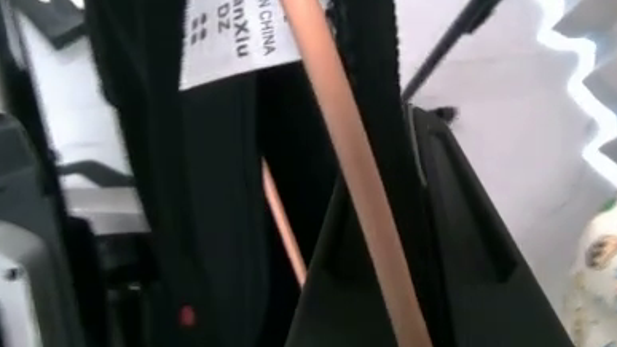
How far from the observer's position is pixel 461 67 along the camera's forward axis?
4.428 ft

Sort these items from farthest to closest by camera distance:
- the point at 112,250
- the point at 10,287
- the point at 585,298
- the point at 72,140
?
the point at 72,140
the point at 112,250
the point at 585,298
the point at 10,287

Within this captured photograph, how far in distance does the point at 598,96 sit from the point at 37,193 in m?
1.372

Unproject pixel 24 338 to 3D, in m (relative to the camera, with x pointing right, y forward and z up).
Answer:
(-0.165, 0.320, -0.096)

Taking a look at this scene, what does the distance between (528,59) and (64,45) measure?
1177 millimetres

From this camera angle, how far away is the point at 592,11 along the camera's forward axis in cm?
123.0

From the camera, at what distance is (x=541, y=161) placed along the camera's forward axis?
4.253 ft

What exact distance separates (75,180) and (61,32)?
43.2cm

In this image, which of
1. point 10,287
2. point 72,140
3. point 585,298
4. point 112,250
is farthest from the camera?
point 72,140

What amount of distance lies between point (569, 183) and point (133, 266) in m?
1.056

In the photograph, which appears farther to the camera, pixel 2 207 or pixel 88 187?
pixel 88 187

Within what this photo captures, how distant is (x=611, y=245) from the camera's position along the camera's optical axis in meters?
0.501

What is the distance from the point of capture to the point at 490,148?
1.297 meters

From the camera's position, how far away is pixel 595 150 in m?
1.299

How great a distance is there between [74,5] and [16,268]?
1.000 meters

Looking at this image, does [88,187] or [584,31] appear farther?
[584,31]

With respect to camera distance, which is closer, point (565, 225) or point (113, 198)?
point (113, 198)

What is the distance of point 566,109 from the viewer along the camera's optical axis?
133.7 cm

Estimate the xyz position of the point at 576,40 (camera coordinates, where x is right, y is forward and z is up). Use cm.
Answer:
(74.1, 133.0, 36.7)

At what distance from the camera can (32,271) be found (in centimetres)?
33.7

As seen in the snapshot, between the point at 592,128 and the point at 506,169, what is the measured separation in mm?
282

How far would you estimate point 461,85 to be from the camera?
4.386ft

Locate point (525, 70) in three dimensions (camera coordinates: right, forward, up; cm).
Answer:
(60.5, 136.2, 28.7)
